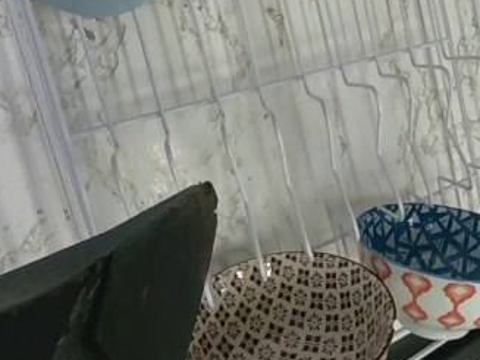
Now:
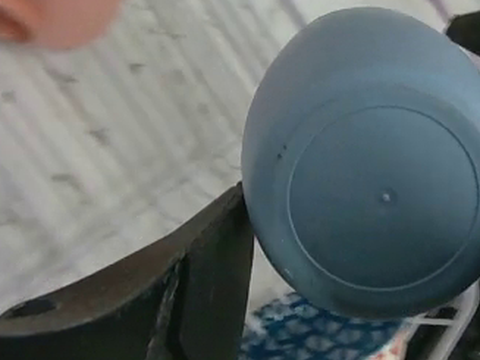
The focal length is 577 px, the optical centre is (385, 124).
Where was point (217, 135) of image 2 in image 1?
[408, 34]
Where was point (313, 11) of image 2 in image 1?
out of view
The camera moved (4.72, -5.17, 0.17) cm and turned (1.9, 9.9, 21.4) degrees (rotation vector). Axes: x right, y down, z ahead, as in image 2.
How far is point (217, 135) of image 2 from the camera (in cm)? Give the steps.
Match in image 1: (408, 34)
Lens distortion: small
Corrected for the turn = (408, 34) rotated by (-1.9, -9.9, -21.4) degrees = (279, 68)
Shift in y = 68 - 135 = -67 px
Pixels from centre = 68 - 124 = -56 px
Depth = (focal length * move down - pixels from centre * move ahead) / shift = (577 * (-5.17) - (-56) * 0.17) / (-67) = (-2983.09 - (-9.52)) / (-67) = -2973.57 / (-67) = 44.4 cm
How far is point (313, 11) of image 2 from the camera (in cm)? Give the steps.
Match in image 1: out of view, so can't triangulate
Depth by eye: about 55.1 cm
